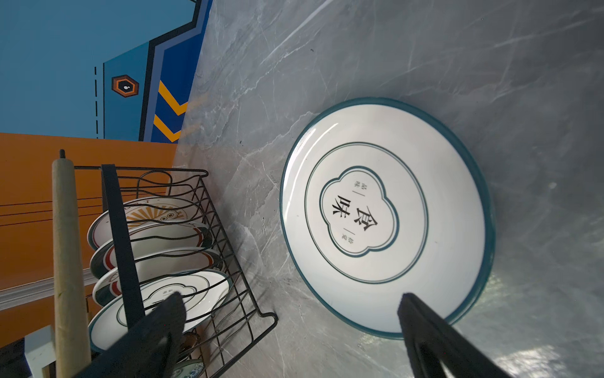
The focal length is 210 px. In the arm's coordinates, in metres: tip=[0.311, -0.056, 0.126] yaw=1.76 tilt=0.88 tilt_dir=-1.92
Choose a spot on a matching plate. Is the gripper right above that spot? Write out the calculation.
Matching plate: at (376, 213)
Where the gripper would land: (389, 243)
Offset right in the image ≈ -0.011 m
Offset up in the image ≈ 0.021 m
Image right, in the arm's axes = (cos(yaw), sin(yaw)) = (cos(1.76), sin(1.76)) = (-0.188, 0.982)
Image up, in the arm's axes = (-sin(yaw), cos(yaw)) = (-0.982, -0.188)
Move = offset right × image right + offset up × image up = -0.011 × (-0.188, 0.982) + 0.021 × (-0.982, -0.188) = (-0.019, -0.015) m
New position = tip + move = (0.311, -0.056) + (-0.019, -0.015) = (0.292, -0.071) m
Distance to move = √((-0.019)² + (-0.015)²) = 0.024 m
Lined up (within 0.02 m)? 0.024 ≥ 0.02, so no
